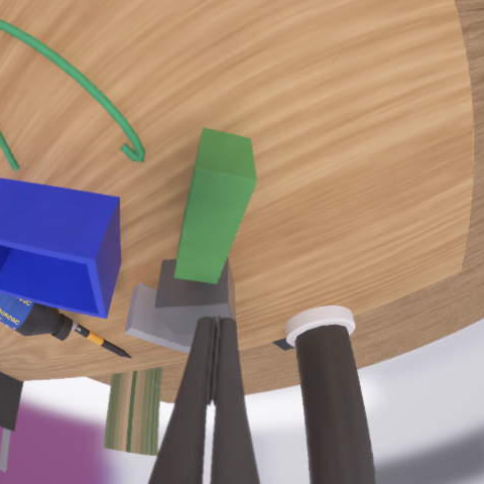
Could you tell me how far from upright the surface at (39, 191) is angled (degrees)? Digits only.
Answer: 0
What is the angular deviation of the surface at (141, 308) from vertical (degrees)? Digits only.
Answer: 0
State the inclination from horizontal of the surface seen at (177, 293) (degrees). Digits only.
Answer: 90
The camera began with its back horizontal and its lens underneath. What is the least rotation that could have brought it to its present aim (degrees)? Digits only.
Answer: 47
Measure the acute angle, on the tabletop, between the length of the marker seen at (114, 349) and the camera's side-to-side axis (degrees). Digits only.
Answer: 66
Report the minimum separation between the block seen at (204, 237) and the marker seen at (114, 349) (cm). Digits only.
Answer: 24
